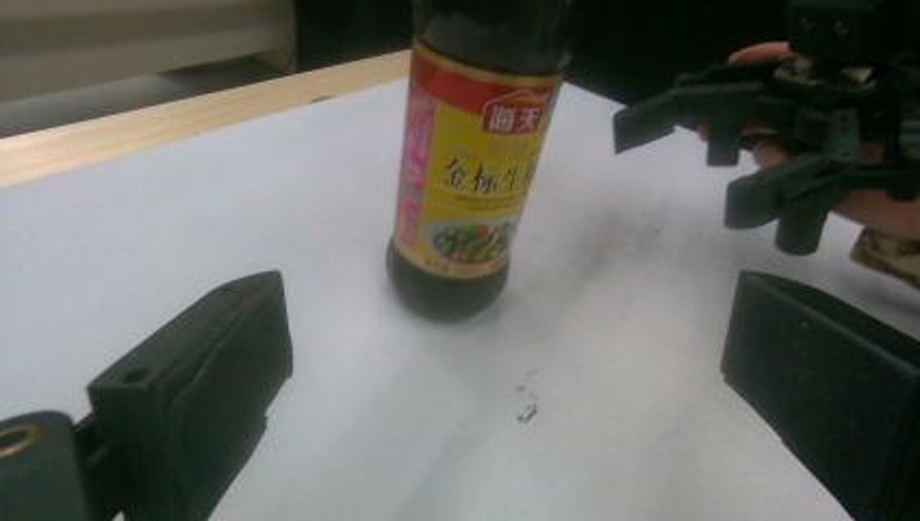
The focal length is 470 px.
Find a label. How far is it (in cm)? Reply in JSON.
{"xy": [478, 111], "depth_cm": 16.9}
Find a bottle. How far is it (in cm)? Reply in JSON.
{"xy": [489, 44], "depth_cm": 15.5}
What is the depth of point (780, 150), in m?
0.262
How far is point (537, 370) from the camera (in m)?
0.234
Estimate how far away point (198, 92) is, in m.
1.763
